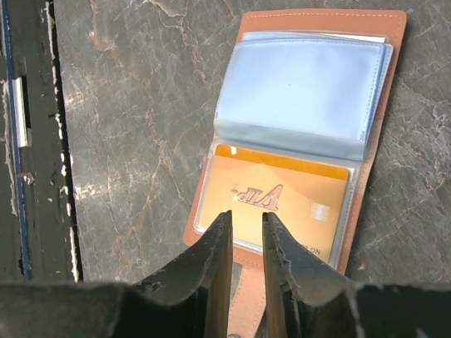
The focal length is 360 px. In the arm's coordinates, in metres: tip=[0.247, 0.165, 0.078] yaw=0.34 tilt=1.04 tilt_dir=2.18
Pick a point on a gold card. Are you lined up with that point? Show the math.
Gold card: at (260, 181)
Where the gripper would land, going straight down: (296, 216)
Offset right in the picture ≈ -0.018 m
Offset up in the picture ≈ 0.021 m
Picture right, in the arm's axes = (cos(yaw), sin(yaw)) = (cos(0.34), sin(0.34)) = (0.943, 0.333)
Picture up, in the arm's axes = (-sin(yaw), cos(yaw)) = (-0.333, 0.943)
Move = offset right × picture right + offset up × picture up = -0.018 × (0.943, 0.333) + 0.021 × (-0.333, 0.943) = (-0.024, 0.014) m
New position = tip + move = (0.247, 0.165) + (-0.024, 0.014) = (0.223, 0.179) m
Distance to move = √((-0.024)² + 0.014²) = 0.028 m
Lined up (within 0.02 m)? 0.028 ≥ 0.02, so no
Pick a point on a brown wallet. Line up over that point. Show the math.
Brown wallet: at (370, 22)
Where the gripper would land, going straight down: (296, 216)
Offset right in the picture ≈ 0.047 m
Offset up in the picture ≈ 0.106 m
Picture right, in the arm's axes = (cos(yaw), sin(yaw)) = (cos(0.34), sin(0.34)) = (0.943, 0.333)
Picture up, in the arm's axes = (-sin(yaw), cos(yaw)) = (-0.333, 0.943)
Move = offset right × picture right + offset up × picture up = 0.047 × (0.943, 0.333) + 0.106 × (-0.333, 0.943) = (0.009, 0.116) m
New position = tip + move = (0.247, 0.165) + (0.009, 0.116) = (0.256, 0.281) m
Distance to move = √(0.009² + 0.116²) = 0.116 m
Lined up before the move (within 0.02 m)? 0.116 ≥ 0.02, so no
